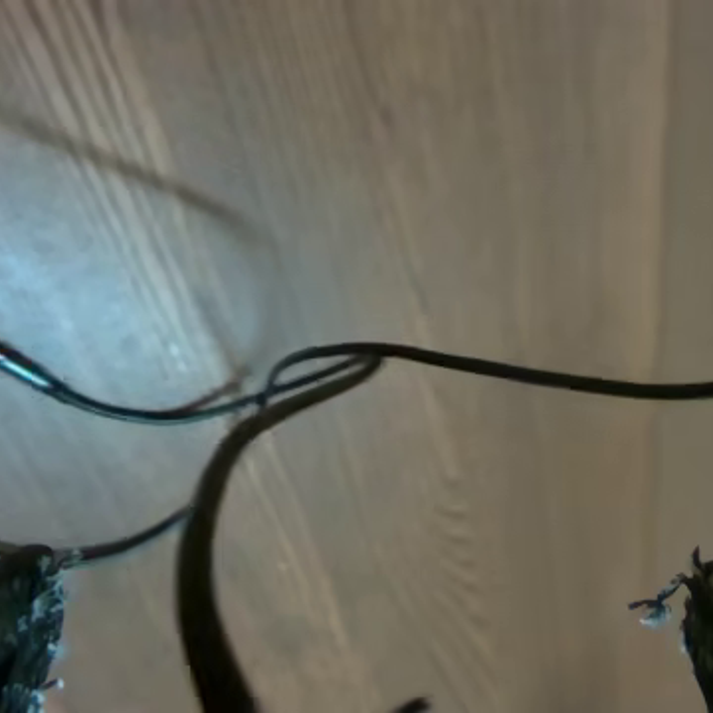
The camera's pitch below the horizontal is 49°.
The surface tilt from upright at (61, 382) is 90°.
